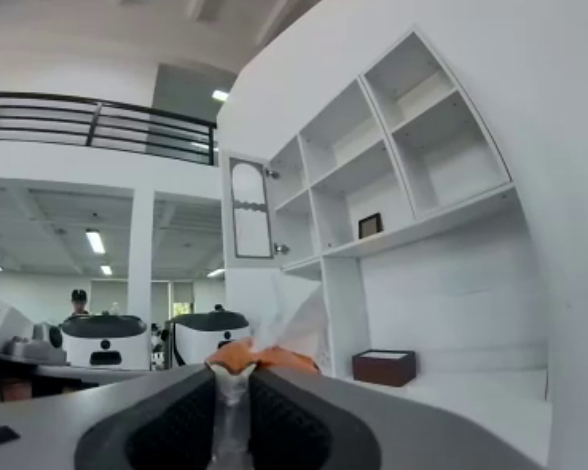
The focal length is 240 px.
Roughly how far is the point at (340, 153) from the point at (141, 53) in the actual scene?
Best guess: 366 centimetres.
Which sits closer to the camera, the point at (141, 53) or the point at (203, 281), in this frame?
The point at (141, 53) is closer to the camera.
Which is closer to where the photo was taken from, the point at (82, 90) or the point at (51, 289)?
Closer: the point at (82, 90)
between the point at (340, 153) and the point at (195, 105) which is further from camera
The point at (195, 105) is further.
